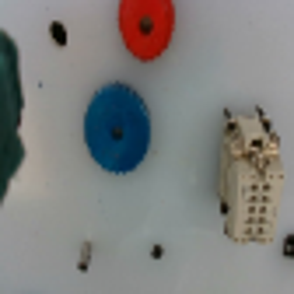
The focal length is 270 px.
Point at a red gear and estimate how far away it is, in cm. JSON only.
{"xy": [145, 26], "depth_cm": 27.6}
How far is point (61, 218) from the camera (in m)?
0.394
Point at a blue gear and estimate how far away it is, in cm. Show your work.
Location: (117, 131)
Edges: (117, 85), (117, 173)
Size in pixels = 173 − 85 = 88 px
True size ≈ 11.2 cm
Depth = focal length × true size / size in pixels = 270 × 11.2 / 88 = 34.4 cm
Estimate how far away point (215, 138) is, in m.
0.332
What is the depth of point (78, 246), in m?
0.408
